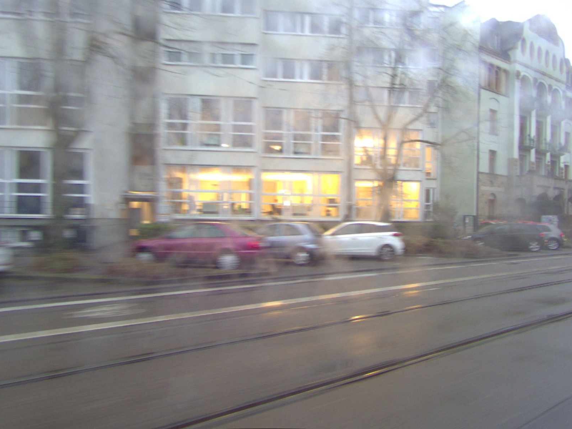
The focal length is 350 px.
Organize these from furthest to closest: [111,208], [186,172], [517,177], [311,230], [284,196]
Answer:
[517,177] > [284,196] > [186,172] > [111,208] > [311,230]

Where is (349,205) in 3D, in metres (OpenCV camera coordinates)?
(4.61, -0.63, 26.18)

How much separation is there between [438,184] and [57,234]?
31.1 m

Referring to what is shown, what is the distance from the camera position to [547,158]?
37.9 metres

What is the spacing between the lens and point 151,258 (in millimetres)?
9277

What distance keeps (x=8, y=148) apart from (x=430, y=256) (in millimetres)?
18172

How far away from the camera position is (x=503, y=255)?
15799 millimetres

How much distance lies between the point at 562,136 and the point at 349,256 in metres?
40.2

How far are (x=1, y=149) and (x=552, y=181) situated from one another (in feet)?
137

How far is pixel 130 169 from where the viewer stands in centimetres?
1967

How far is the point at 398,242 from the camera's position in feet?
44.4

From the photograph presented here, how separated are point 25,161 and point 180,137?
8.44 metres

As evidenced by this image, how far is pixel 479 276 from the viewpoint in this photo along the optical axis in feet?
31.1

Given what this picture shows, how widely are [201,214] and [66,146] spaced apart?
1050 centimetres

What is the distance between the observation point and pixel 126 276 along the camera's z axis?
25.5ft

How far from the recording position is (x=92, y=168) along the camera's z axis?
1505 cm

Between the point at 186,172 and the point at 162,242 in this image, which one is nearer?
the point at 162,242

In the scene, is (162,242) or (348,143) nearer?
(162,242)

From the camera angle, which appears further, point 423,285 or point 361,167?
point 361,167

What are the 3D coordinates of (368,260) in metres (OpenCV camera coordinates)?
(3.05, 1.64, 13.21)

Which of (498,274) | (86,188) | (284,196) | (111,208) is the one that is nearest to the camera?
(498,274)

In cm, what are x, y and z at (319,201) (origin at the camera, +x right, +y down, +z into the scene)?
(246, -94, 2608)

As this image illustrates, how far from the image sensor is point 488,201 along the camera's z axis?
32.6 meters
